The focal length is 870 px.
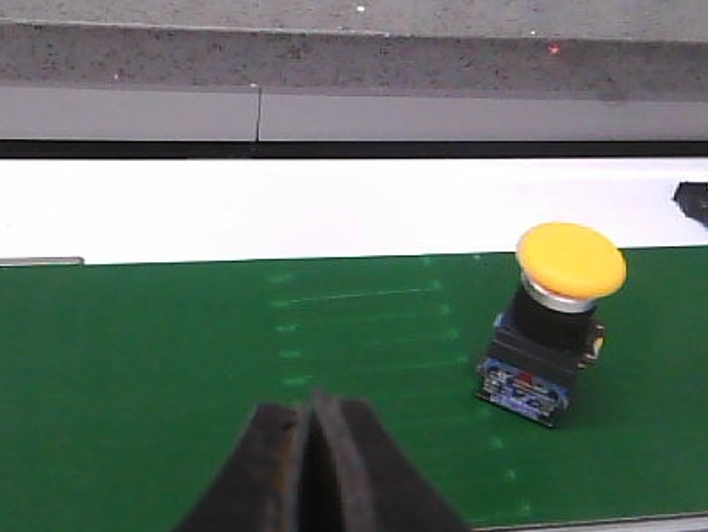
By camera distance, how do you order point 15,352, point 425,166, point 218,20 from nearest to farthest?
point 15,352 → point 218,20 → point 425,166

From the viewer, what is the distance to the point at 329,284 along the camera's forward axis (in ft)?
1.310

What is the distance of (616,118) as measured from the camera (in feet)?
2.046

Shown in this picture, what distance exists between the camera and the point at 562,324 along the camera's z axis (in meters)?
0.326

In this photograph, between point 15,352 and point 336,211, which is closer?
point 15,352

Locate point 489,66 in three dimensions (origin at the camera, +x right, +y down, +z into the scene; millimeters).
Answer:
(85, -126, 559)

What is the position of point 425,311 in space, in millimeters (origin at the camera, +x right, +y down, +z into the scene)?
(32, 20, 395)

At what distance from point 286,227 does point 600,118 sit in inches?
9.56

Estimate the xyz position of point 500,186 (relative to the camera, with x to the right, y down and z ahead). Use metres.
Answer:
(0.098, -0.053, 0.593)

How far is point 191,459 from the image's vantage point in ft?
1.047

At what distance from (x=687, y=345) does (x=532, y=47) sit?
0.774ft

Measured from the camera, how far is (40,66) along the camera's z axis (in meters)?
0.510

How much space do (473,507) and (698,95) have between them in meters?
0.395

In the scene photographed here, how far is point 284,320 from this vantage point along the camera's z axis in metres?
0.380

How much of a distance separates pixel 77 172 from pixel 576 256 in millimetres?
346

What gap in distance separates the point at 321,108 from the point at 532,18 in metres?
0.146

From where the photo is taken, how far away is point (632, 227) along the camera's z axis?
1.890 ft

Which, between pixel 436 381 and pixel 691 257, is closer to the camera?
pixel 436 381

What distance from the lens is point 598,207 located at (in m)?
0.587

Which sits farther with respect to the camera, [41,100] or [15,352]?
[41,100]

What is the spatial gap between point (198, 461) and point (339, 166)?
0.307 meters

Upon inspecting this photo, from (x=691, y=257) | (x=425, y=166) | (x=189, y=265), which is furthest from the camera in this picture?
(x=425, y=166)

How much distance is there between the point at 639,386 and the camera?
375 mm
